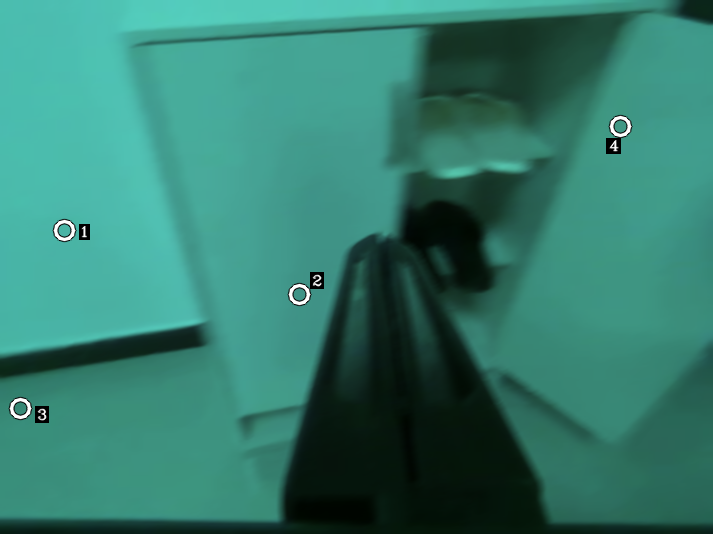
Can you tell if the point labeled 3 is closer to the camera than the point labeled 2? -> No
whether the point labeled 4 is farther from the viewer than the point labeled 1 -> No
